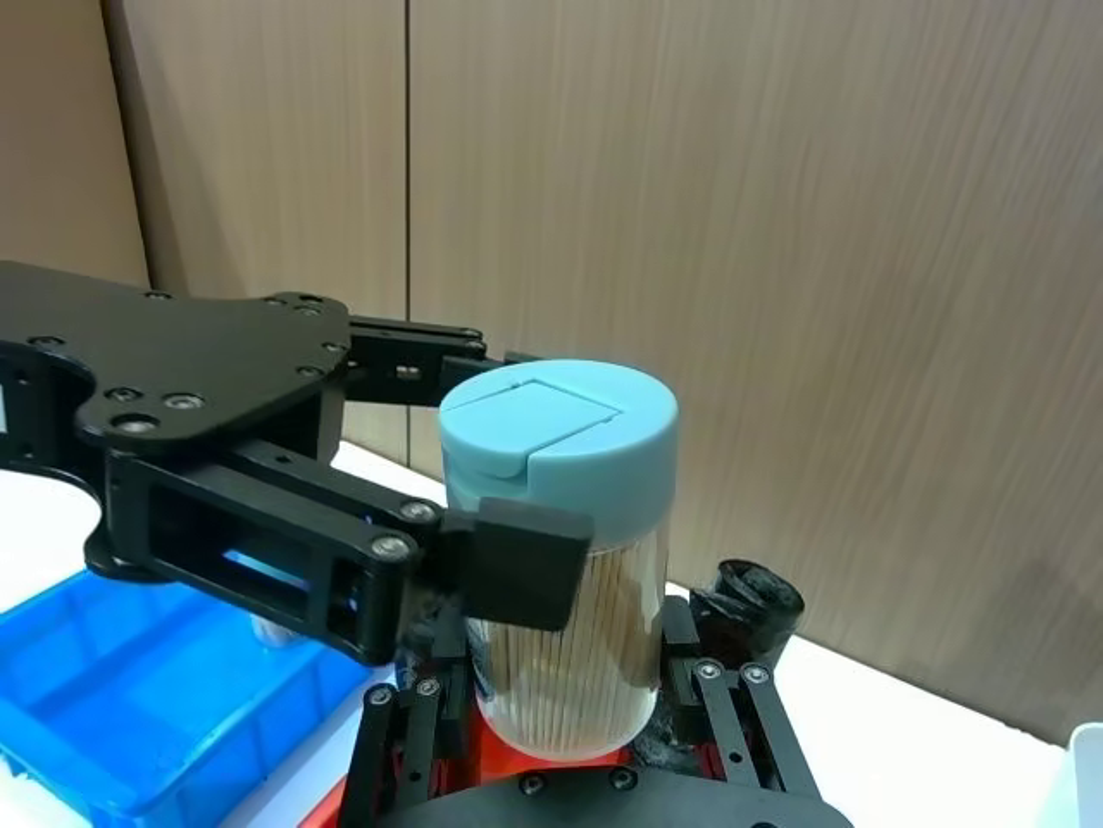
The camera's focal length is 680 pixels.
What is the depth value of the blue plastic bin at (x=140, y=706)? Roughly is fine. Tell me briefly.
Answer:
It's 43 cm away.
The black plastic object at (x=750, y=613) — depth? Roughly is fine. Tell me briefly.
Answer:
It's 34 cm away.
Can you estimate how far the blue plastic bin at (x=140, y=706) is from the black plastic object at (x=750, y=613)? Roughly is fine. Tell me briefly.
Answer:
About 38 cm, straight-line.
